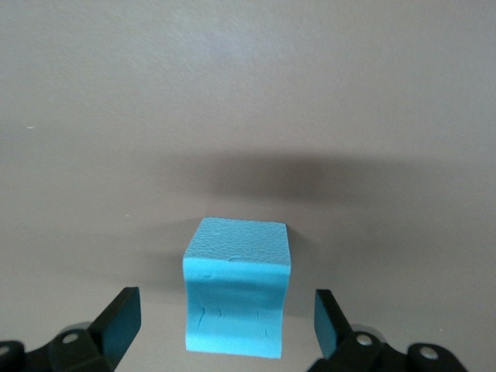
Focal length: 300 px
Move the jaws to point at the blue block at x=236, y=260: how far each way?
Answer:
right by 0.003 metres and up by 0.017 metres
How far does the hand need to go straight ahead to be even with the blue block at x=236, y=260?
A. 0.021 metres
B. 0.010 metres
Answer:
B. 0.010 metres
